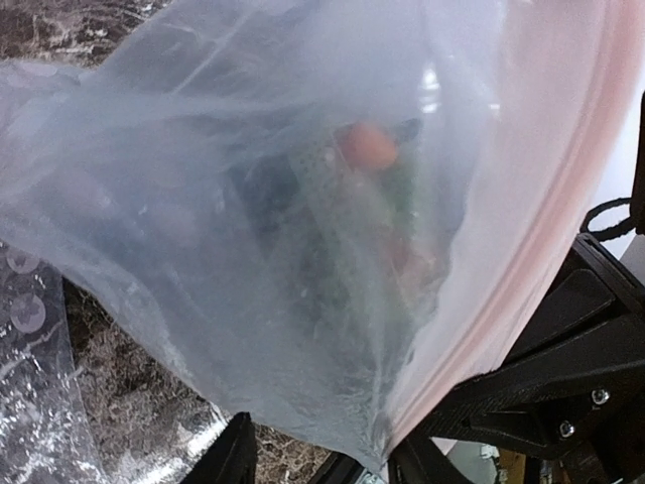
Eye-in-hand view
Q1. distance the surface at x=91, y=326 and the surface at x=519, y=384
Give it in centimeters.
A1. 25.3 cm

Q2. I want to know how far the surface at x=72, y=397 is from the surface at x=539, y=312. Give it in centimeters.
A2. 26.1 cm

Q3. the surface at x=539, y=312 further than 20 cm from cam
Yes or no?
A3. no

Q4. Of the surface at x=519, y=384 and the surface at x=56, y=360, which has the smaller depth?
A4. the surface at x=519, y=384

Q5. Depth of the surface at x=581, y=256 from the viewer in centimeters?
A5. 10.4 cm

